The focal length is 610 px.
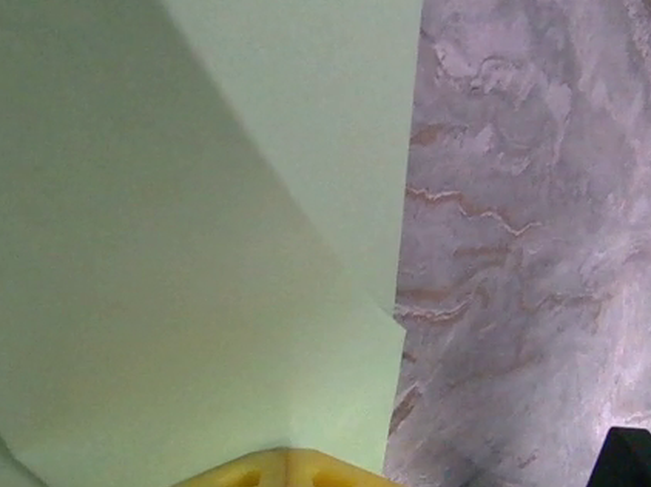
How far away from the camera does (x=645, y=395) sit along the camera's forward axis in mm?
281

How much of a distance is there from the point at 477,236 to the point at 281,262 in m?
0.052

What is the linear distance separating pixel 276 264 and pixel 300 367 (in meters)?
0.018

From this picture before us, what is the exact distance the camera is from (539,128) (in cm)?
12.2

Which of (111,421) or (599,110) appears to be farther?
(599,110)

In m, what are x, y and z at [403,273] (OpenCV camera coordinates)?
(0.013, 0.005, 0.102)

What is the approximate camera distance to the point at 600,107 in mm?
142

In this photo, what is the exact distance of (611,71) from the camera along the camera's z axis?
0.140 meters

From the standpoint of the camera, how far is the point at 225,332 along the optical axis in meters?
0.075

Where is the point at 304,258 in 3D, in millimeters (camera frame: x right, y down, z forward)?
(-3, 2, 82)

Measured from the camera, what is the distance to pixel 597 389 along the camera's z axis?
0.215 metres

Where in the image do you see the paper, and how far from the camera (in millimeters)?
(158, 194), 62 millimeters

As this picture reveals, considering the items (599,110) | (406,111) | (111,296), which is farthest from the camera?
(599,110)

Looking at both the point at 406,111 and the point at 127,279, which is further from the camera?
the point at 406,111

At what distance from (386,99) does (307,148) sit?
0.016 meters

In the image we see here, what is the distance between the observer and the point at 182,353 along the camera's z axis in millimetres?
71

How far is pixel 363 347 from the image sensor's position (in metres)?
0.098
